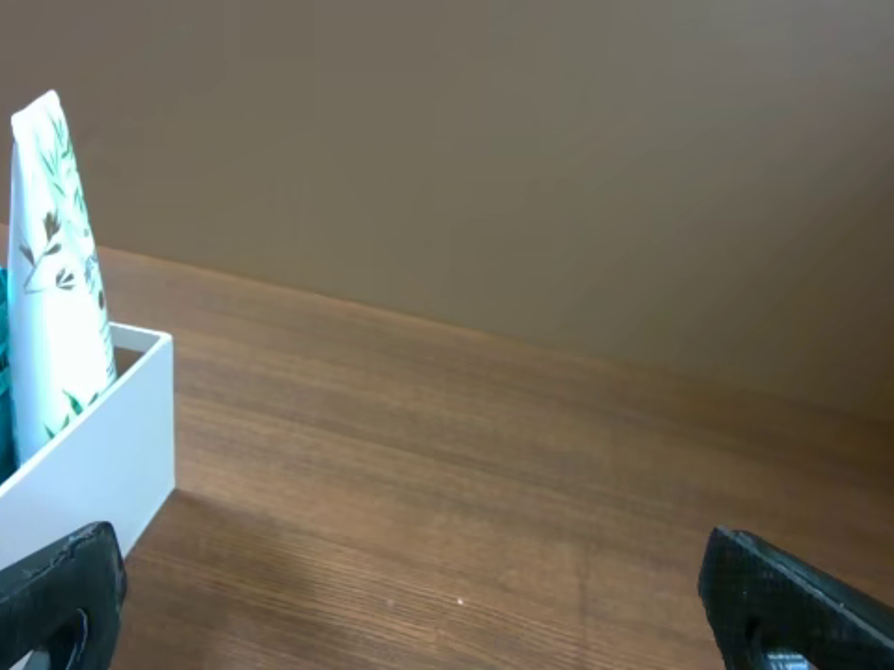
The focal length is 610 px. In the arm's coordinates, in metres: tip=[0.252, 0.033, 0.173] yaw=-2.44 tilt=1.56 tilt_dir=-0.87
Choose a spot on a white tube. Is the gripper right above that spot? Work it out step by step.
White tube: pixel (64, 354)
Spot straight below the gripper: below the image
Offset right in the image ≈ -0.147 m
Offset up in the image ≈ 0.158 m
Image right, in the arm's axes = (cos(yaw), sin(yaw)) = (cos(-2.44), sin(-2.44)) = (-0.764, -0.645)
Image up, in the arm's axes = (-sin(yaw), cos(yaw)) = (0.645, -0.764)
Move = offset right * image right + offset up * image up = -0.147 * (-0.764, -0.645) + 0.158 * (0.645, -0.764) = (0.214, -0.026) m
Goal = tip + move = (0.252, 0.033) + (0.214, -0.026) = (0.466, 0.007) m
Length of the move = sqrt(0.214^2 + (-0.026)^2) = 0.216 m
Lined up (within 0.02 m)? 0.216 >= 0.02, so no
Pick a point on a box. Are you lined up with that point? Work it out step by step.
Box: pixel (95, 477)
Spot straight below the gripper: below the image
Offset right in the image ≈ -0.126 m
Offset up in the image ≈ 0.138 m
Image right, in the arm's axes = (cos(yaw), sin(yaw)) = (cos(-2.44), sin(-2.44)) = (-0.764, -0.645)
Image up, in the arm's axes = (-sin(yaw), cos(yaw)) = (0.645, -0.764)
Move = offset right * image right + offset up * image up = -0.126 * (-0.764, -0.645) + 0.138 * (0.645, -0.764) = (0.185, -0.024) m
Goal = tip + move = (0.252, 0.033) + (0.185, -0.024) = (0.437, 0.009) m
Length of the move = sqrt(0.185^2 + (-0.024)^2) = 0.187 m
Lined up (within 0.02 m)? 0.187 >= 0.02, so no
